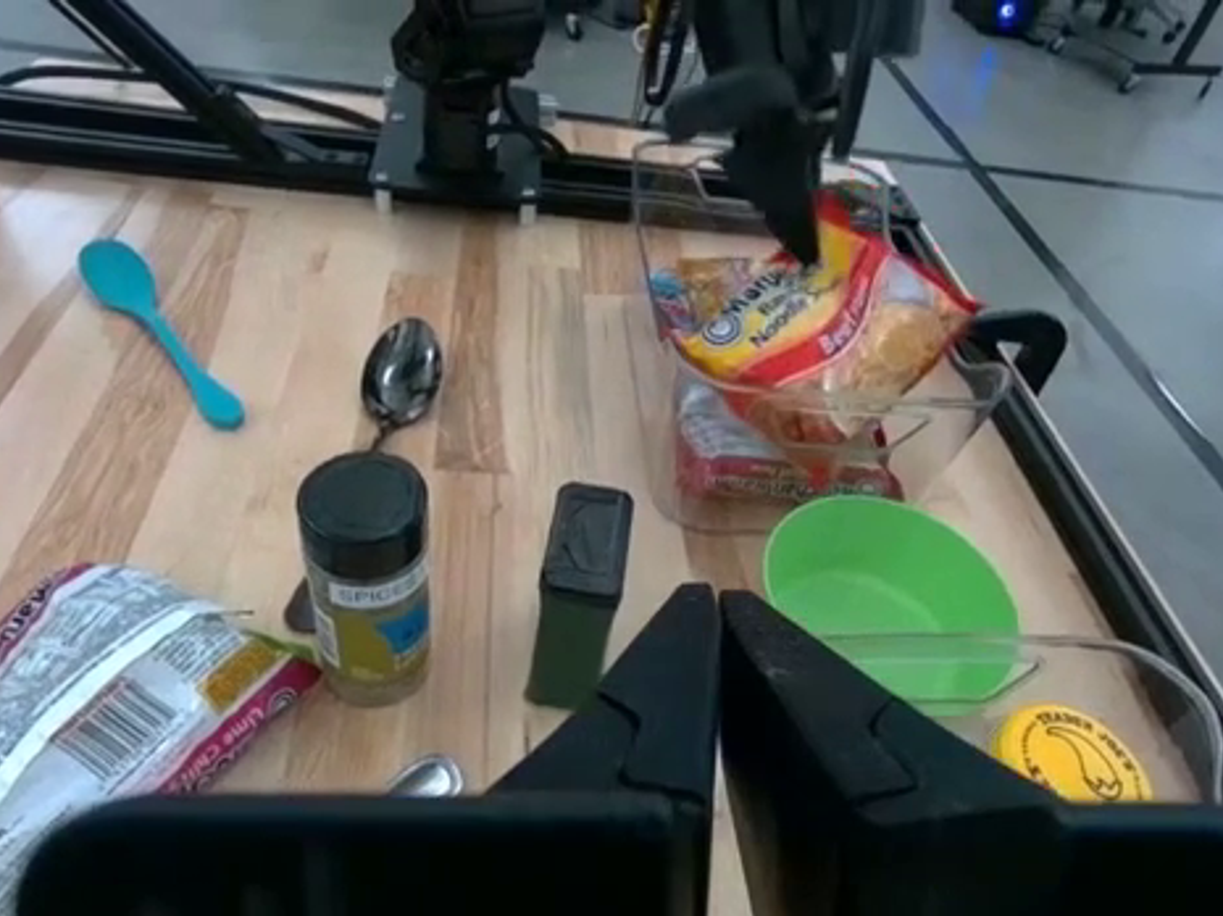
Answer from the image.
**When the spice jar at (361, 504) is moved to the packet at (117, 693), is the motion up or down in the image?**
down

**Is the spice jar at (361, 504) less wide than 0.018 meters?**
No

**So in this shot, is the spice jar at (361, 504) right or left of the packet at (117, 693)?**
right

